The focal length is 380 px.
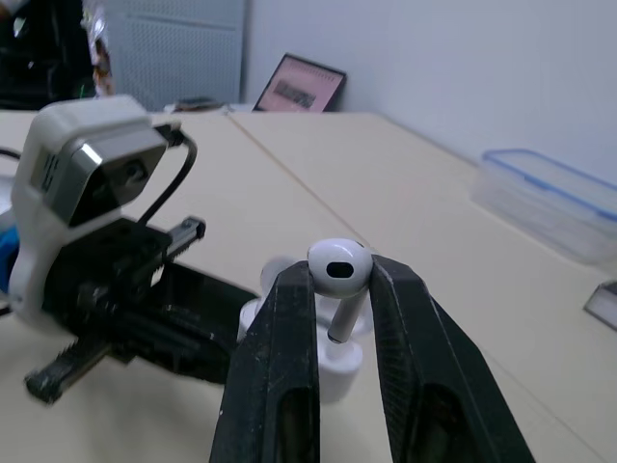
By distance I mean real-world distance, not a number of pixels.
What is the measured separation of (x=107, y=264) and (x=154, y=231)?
32mm

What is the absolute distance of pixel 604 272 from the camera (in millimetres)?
473

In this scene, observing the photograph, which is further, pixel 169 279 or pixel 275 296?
pixel 169 279

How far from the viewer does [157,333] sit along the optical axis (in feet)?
0.505

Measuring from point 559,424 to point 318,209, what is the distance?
0.330 metres

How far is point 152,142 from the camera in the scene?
0.160m

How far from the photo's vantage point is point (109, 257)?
16.4 centimetres

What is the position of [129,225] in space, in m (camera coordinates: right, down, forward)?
(-0.087, -0.003, 0.184)

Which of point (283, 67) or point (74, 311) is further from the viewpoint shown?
point (283, 67)

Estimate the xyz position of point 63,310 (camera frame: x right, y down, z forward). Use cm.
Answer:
(-11.1, 3.6, 16.9)

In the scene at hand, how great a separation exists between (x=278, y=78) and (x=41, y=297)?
4.055 feet

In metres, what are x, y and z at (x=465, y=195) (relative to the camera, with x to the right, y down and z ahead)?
(0.264, -0.061, 0.622)

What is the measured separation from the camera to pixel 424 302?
0.241 ft

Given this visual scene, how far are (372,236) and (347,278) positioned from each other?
1.228 ft

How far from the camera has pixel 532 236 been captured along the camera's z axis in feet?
1.729

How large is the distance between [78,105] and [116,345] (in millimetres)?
101

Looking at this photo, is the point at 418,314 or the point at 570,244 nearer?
the point at 418,314

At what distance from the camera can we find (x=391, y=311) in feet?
0.241

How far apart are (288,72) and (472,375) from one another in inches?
51.40

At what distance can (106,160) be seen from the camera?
5.40 inches

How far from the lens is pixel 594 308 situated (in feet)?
1.329

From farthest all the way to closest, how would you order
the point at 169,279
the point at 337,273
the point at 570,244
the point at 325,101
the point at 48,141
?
the point at 325,101 > the point at 570,244 > the point at 169,279 > the point at 48,141 > the point at 337,273

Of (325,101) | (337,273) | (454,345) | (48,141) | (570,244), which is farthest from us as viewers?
(325,101)
